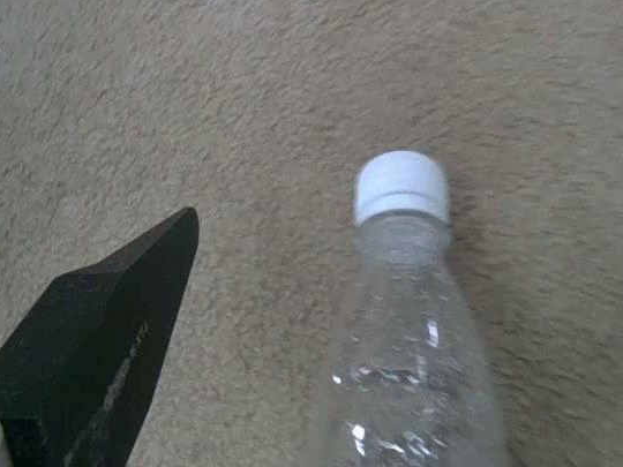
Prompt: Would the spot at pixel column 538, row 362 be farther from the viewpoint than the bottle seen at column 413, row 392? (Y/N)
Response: Y.

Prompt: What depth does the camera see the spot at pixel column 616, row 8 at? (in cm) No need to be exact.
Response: 21 cm.

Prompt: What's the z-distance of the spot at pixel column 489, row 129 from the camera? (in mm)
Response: 212 mm.

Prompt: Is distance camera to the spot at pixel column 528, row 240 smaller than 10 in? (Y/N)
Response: Y.

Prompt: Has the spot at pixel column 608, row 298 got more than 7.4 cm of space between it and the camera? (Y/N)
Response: Y.

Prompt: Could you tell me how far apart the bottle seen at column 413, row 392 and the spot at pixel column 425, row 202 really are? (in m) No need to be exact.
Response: 0.05 m.

